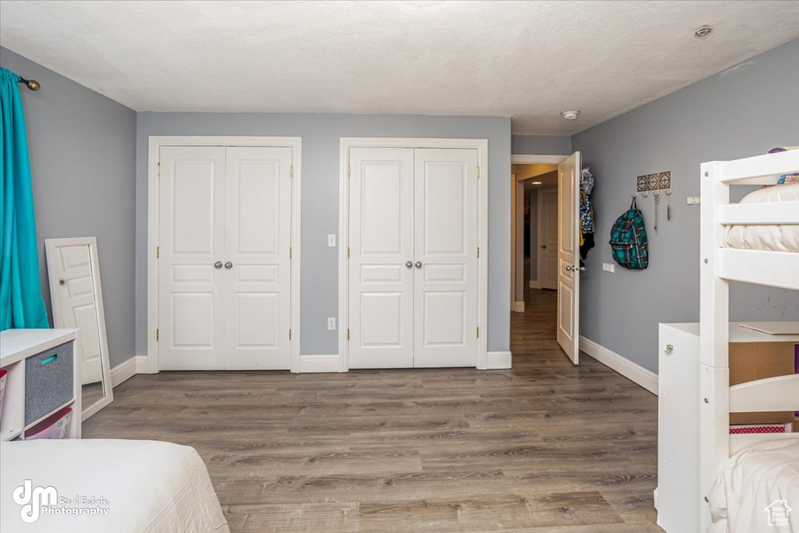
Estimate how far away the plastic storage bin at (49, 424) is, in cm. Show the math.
Edges: (24, 438), (72, 409)
Actual size ≈ 31.2 cm
Apparent size = sqrt((72 - 24)^2 + (438 - 409)^2) = 56 px
Focal length ≈ 440 px
Depth = focal length * actual size / apparent size = 440 * 31.2 / 56 = 245.1 cm
